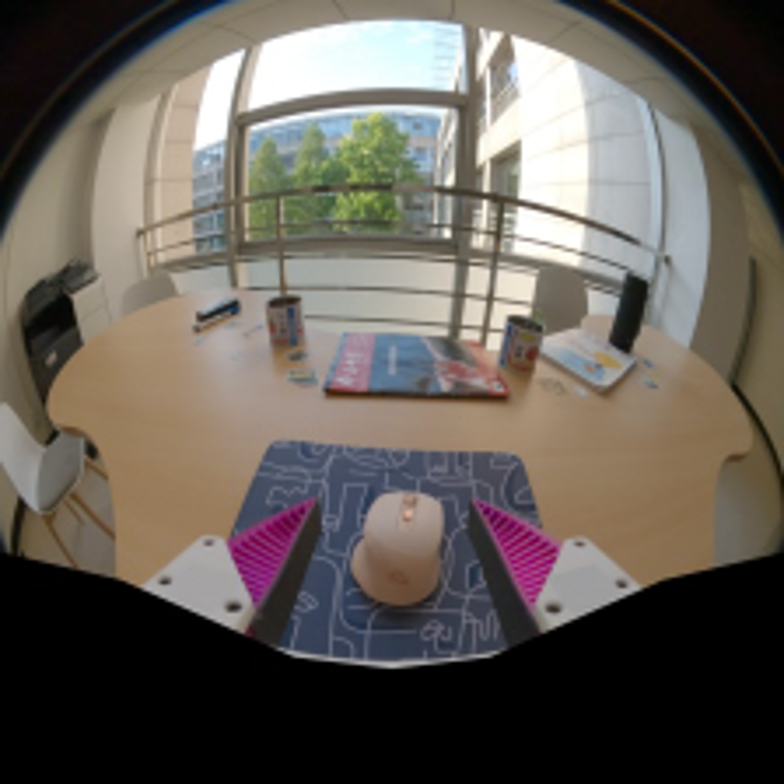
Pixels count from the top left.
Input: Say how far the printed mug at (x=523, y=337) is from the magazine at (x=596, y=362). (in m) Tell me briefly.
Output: roughly 0.233 m
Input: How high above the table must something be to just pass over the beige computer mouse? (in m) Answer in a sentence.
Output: It reaches 0.058 m.
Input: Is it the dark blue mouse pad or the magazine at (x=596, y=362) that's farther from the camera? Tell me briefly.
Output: The magazine, by depth.
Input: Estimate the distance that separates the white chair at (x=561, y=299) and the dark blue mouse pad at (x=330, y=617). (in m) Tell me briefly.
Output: roughly 1.530 m
